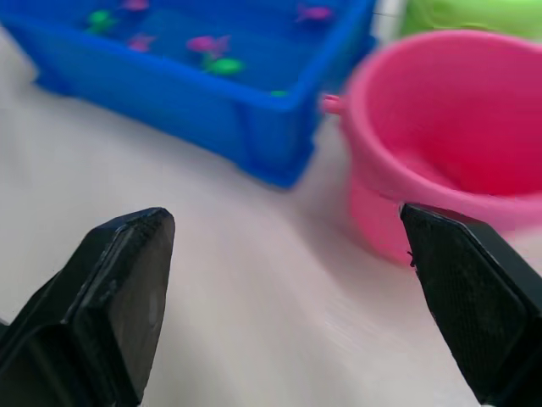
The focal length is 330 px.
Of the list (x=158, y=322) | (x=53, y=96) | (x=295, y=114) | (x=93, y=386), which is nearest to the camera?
(x=93, y=386)

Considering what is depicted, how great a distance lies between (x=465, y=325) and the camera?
0.07 meters

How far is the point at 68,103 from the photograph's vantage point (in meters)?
0.32

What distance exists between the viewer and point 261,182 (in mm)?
253

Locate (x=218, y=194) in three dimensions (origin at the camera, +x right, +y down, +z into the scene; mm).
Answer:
(-39, -5, 253)

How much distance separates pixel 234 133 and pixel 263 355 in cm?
14.1

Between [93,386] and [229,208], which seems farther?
[229,208]

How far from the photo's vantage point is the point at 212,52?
11.66 inches

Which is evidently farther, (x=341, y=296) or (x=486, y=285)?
(x=341, y=296)

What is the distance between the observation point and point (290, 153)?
0.22m

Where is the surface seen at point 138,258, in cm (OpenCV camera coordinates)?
(-2.7, 1.2, 6.8)

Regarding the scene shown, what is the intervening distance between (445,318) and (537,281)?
2.3 cm

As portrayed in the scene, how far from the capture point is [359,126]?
15.2 cm

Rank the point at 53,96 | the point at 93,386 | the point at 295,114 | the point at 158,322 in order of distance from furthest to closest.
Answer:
the point at 53,96 > the point at 295,114 > the point at 158,322 > the point at 93,386

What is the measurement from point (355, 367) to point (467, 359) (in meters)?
0.13

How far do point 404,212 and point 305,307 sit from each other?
0.12m

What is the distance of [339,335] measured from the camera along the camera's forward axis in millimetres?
193

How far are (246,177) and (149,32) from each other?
195 millimetres

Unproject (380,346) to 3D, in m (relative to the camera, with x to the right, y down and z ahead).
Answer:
(0.062, 0.082, 0.186)

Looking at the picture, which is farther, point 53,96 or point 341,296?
point 53,96

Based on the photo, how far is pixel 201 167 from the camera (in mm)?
268

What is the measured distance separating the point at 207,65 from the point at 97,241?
0.26 m

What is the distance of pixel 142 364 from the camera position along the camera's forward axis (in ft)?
0.23
